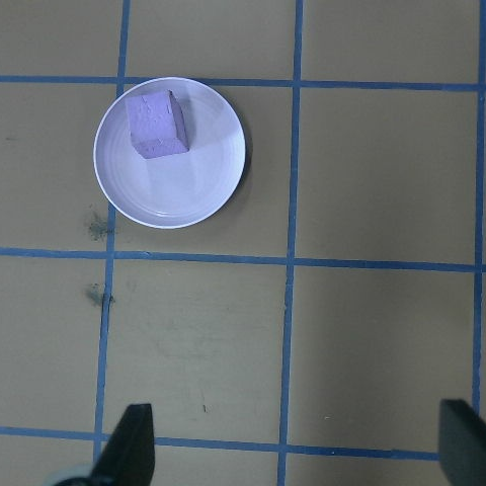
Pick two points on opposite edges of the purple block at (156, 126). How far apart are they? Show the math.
Real size ≈ 8.2 cm
Edge pixels: (150, 91), (162, 156)
Size in pixels = √((162 - 150)² + (156 - 91)²) = 66 px
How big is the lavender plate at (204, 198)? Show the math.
Real size ≈ 19.8 cm
Edge pixels: (93, 152), (245, 152)
Size in pixels = 245 - 93 = 152 px
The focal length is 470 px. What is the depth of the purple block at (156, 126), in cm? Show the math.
Distance = focal length × real size / size in pixels = 470 × 8.2 / 66 = 58.4 cm
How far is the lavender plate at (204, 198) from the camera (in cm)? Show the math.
Distance = focal length × real size / size in pixels = 470 × 19.8 / 152 = 61.2 cm
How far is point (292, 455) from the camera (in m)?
0.59
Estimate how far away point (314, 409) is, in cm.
59.7
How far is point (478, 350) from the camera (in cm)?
59.2
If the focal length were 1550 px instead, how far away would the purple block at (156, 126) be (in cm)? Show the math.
Distance = focal length × real size / size in pixels = 1550 × 8.2 / 66 = 192.6 cm
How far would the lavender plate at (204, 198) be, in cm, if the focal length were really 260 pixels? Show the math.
Distance = focal length × real size / size in pixels = 260 × 19.8 / 152 = 33.9 cm
